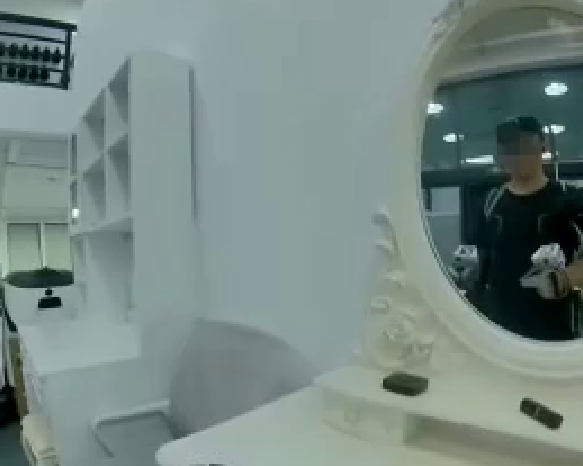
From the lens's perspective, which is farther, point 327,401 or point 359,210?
point 359,210

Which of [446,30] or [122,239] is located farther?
[122,239]

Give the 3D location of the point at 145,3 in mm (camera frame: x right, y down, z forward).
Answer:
(-731, -1321, 1672)

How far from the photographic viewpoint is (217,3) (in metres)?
1.20

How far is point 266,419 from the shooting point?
615mm

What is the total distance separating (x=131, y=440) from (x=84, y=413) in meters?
0.20

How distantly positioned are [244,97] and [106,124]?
0.66 m

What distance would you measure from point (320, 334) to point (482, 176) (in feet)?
1.59

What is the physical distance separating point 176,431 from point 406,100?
1.17 meters

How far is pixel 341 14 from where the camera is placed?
820mm

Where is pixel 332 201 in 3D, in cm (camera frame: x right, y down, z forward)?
(9.5, -7.4, 82.5)

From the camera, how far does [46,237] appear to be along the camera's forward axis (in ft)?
14.27

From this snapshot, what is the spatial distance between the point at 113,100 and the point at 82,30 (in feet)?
7.33

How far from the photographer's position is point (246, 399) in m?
0.84

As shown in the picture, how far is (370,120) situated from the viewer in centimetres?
76.4

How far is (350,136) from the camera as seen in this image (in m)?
0.80

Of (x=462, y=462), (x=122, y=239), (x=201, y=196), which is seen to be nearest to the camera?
(x=462, y=462)

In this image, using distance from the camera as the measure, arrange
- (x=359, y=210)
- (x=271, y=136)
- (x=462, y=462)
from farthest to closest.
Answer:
(x=271, y=136) → (x=359, y=210) → (x=462, y=462)

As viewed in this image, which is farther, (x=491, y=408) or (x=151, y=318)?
(x=151, y=318)

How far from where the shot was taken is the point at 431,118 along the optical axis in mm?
669

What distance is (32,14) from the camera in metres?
2.75

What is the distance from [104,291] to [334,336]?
1.33m

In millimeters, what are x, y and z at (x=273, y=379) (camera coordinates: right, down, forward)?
(-36, 368, 811)
